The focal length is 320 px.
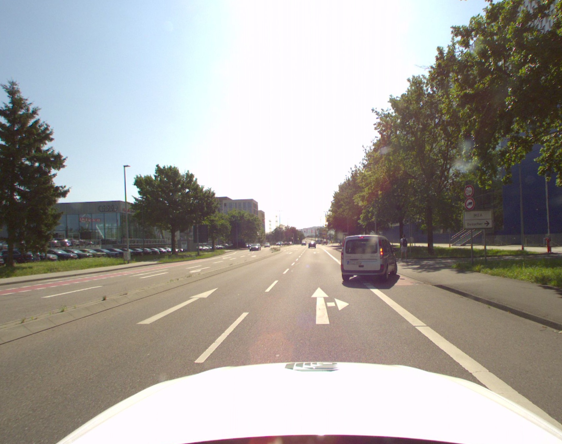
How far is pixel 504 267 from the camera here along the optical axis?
11779mm

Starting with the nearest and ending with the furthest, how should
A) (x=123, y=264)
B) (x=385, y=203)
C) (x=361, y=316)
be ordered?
1. (x=361, y=316)
2. (x=385, y=203)
3. (x=123, y=264)

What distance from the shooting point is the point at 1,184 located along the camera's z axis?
24.0 m

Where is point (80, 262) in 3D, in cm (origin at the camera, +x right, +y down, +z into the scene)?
(-1778, 367, 3006)

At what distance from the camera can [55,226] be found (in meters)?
26.6

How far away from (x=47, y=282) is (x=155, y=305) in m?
14.0

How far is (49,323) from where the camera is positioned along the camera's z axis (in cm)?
620

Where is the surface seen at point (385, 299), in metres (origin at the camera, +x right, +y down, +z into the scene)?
(2.74, 2.00, 8.01)

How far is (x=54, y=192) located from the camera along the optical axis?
996 inches

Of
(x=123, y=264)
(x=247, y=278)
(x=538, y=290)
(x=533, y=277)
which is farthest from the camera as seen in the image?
(x=123, y=264)

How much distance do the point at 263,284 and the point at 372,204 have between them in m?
21.7

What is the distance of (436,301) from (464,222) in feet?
28.2

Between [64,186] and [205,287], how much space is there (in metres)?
20.2

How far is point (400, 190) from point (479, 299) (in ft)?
78.7

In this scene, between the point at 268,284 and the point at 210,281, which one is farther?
the point at 210,281

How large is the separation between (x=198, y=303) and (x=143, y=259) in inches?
1367

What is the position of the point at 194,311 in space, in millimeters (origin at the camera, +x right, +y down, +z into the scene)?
(-1896, 1976, 7215)

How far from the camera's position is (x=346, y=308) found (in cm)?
708

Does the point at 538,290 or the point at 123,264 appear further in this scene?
the point at 123,264

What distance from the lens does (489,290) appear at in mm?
8217

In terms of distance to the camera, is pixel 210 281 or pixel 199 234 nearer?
pixel 210 281

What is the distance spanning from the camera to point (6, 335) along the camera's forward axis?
17.8 feet

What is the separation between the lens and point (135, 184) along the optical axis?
51.1 meters
